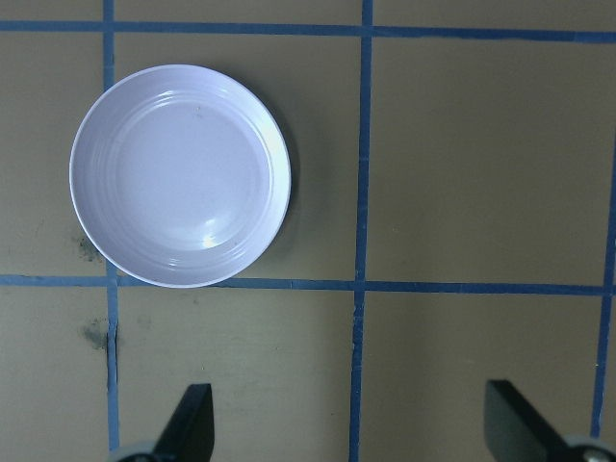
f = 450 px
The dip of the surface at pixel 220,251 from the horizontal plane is 25 degrees.
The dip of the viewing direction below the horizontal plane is 85 degrees.
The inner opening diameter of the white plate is 7 in.
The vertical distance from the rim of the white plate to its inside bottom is 1 in.
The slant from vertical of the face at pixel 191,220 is 89 degrees.
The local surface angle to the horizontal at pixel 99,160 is 36 degrees.
